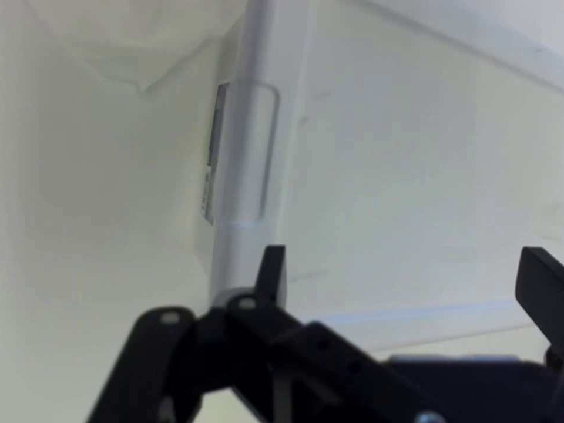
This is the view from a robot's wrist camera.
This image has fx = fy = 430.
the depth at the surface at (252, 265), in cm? 20.5 centimeters
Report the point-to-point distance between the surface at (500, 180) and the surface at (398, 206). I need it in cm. 10.4 centimeters
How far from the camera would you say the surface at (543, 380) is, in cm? 8.6 centimeters
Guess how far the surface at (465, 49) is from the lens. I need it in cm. 26.7 centimeters
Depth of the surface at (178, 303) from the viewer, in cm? 31.4 centimeters
